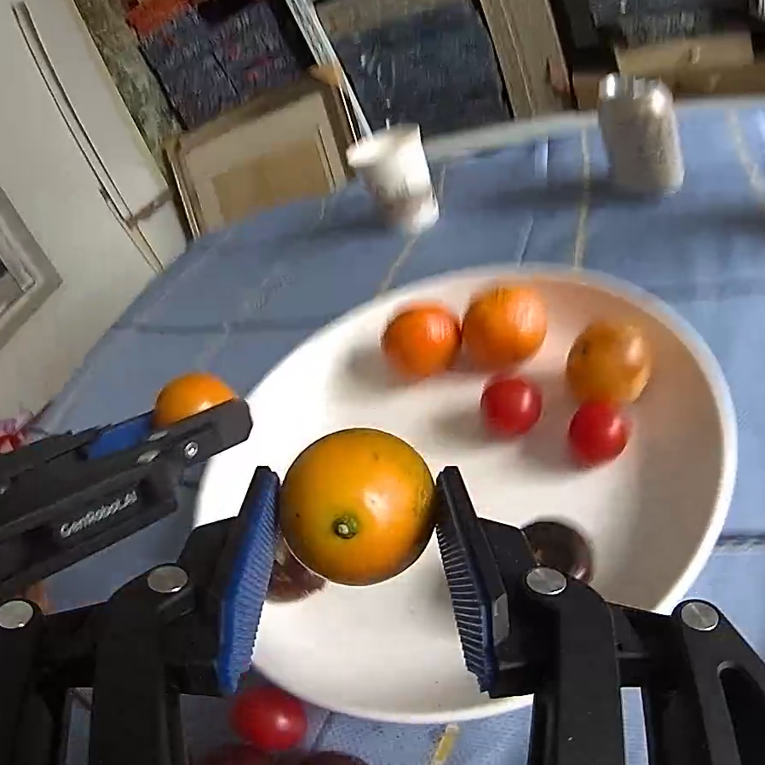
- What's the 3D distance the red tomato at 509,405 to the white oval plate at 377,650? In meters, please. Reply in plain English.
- About 0.123 metres apart.
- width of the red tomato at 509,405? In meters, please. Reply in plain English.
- It measures about 0.029 metres.
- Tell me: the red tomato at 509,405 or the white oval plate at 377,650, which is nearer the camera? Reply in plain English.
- The white oval plate is the nearer one.
